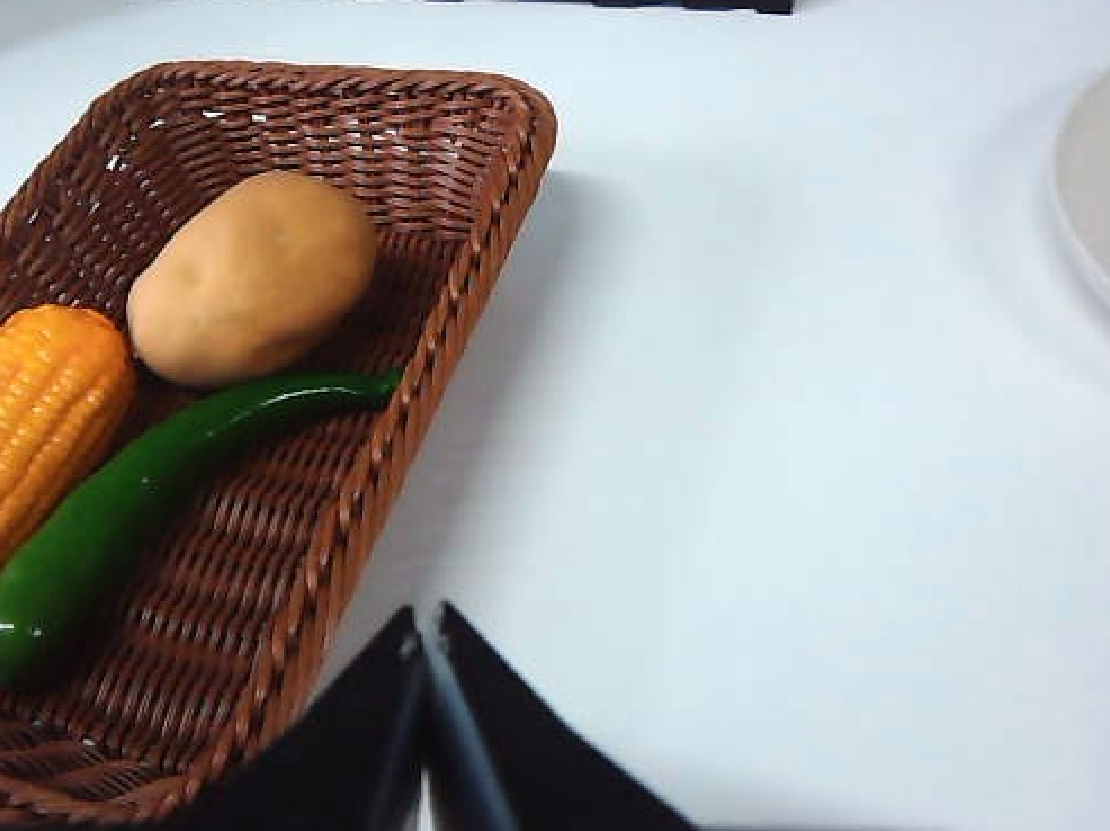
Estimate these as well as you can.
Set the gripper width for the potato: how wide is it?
About 5.8 cm

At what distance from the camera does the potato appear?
About 32.6 cm

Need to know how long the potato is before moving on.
About 8.8 cm

